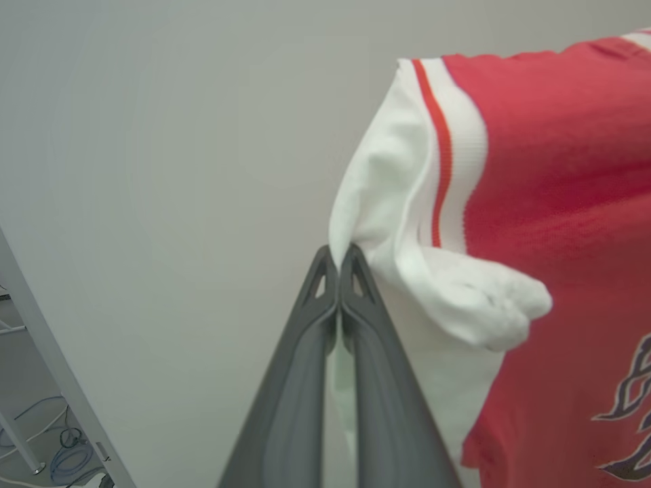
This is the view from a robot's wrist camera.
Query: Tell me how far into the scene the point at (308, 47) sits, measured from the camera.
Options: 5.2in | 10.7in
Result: 10.7in
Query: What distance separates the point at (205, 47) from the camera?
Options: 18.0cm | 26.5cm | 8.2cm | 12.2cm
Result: 26.5cm
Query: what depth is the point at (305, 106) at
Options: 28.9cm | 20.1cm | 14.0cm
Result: 28.9cm
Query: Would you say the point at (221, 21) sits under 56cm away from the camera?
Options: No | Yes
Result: Yes
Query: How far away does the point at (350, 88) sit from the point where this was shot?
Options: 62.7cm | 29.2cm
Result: 29.2cm
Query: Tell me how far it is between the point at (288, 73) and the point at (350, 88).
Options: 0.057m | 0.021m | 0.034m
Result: 0.057m
